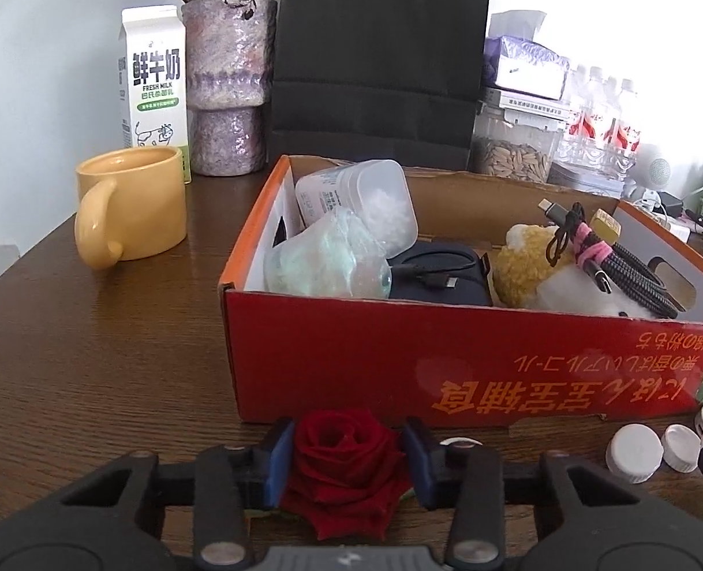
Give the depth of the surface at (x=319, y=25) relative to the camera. 44.9 cm.
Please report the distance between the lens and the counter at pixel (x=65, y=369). 20.1 cm.
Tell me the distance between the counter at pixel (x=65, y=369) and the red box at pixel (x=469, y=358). 21.2 cm.
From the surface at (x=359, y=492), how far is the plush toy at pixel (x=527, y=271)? 17.3 cm.
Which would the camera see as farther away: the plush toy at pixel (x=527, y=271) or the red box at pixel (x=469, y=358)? The plush toy.
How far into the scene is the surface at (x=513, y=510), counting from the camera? 14.9 cm.
